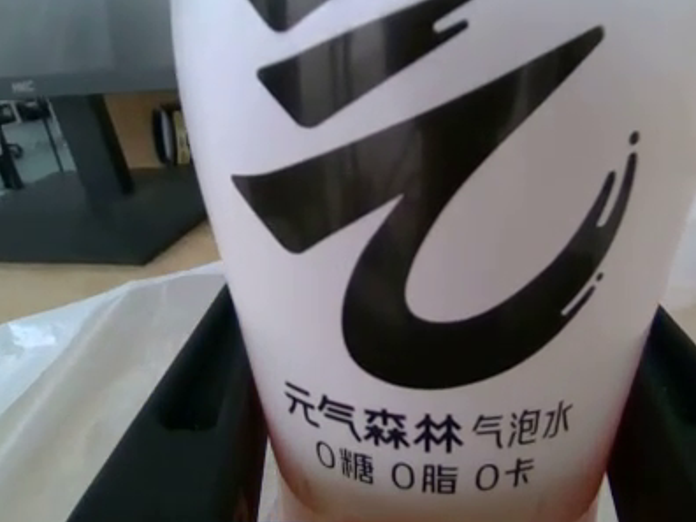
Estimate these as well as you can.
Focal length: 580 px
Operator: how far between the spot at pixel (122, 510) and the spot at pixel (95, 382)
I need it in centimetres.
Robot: about 7.8cm
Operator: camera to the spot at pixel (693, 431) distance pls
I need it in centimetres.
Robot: about 7.3cm
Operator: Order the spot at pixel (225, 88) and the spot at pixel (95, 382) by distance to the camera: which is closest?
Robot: the spot at pixel (225, 88)
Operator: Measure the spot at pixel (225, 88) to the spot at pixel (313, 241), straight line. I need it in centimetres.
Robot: about 1.8cm
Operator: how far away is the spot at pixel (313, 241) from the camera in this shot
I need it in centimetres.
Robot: about 6.4cm
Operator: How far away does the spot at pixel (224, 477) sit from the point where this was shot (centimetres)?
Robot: about 7.2cm
